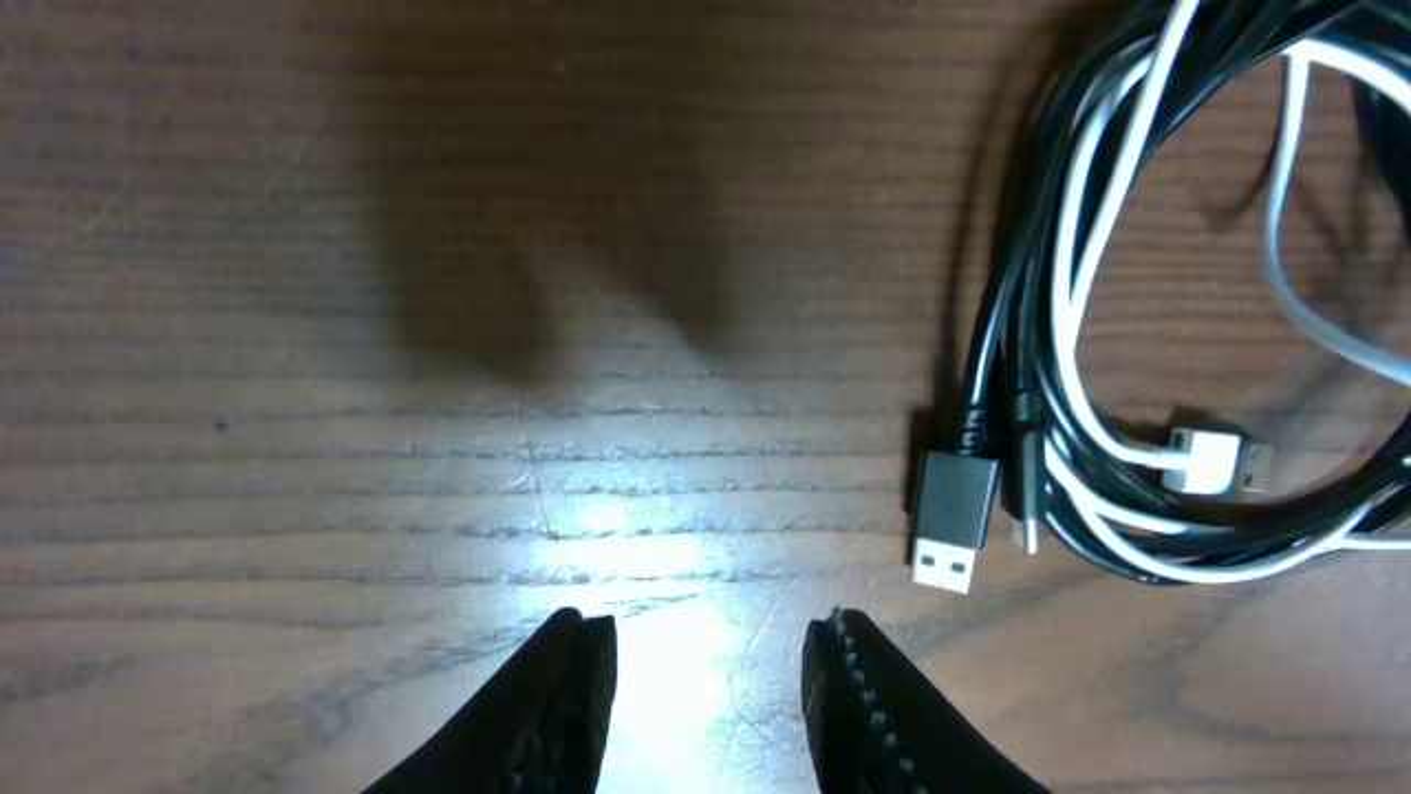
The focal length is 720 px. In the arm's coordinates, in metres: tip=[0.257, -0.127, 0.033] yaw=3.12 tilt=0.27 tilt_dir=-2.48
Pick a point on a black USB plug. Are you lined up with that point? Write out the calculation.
Black USB plug: pixel (957, 484)
Where the gripper would land: (656, 506)
Error right in the image ~ 0.059 m
Error up in the image ~ 0.004 m
Image right, in the arm's axes = (cos(yaw), sin(yaw)) = (cos(3.12), sin(3.12)) = (-1.000, 0.022)
Image up, in the arm's axes = (-sin(yaw), cos(yaw)) = (-0.022, -1.000)
Move = error right * image right + error up * image up = 0.059 * (-1.000, 0.022) + 0.004 * (-0.022, -1.000) = (-0.059, -0.003) m
New position = tip + move = (0.257, -0.127) + (-0.059, -0.003) = (0.198, -0.130) m
Length of the move = sqrt((-0.059)**2 + (-0.003)**2) = 0.059 m
Lined up (within 0.02 m)? 0.059 >= 0.02, so no
